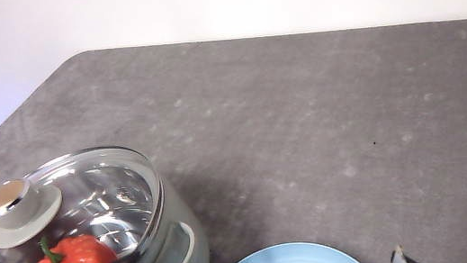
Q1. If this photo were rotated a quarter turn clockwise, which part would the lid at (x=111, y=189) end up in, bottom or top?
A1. top

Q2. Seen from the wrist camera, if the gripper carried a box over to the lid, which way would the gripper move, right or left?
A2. left

